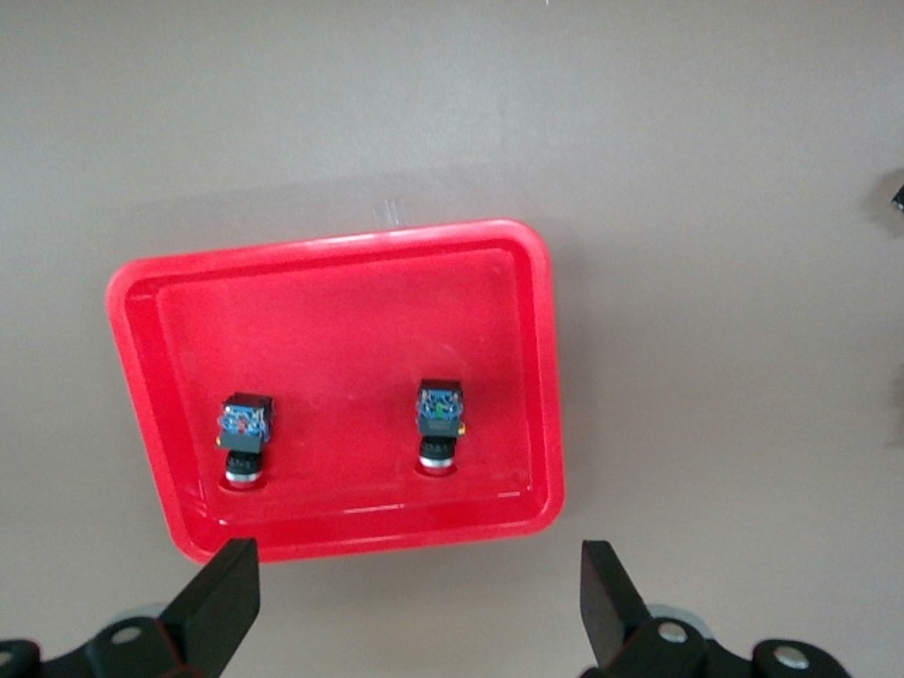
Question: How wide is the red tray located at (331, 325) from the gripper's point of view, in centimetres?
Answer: The red tray located at (331, 325): about 32.8 centimetres.

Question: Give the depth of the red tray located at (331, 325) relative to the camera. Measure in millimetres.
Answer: It's 441 millimetres away.

